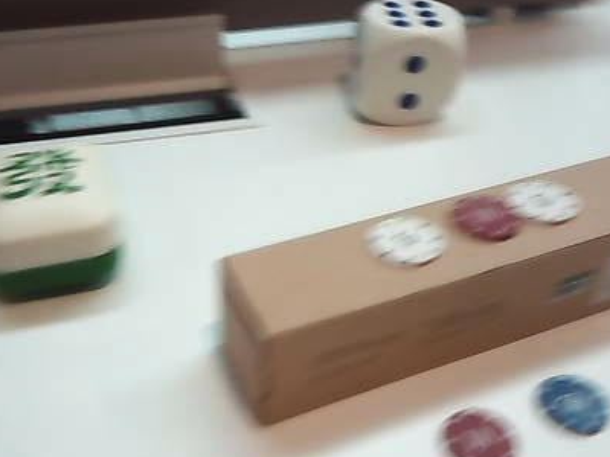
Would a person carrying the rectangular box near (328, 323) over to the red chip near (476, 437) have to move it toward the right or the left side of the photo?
Right.

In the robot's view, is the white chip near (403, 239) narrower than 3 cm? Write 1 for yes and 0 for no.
0

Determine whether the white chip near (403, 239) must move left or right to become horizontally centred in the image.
Left.

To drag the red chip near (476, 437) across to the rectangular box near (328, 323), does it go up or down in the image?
Up.

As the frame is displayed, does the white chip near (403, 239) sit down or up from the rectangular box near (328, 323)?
Up.

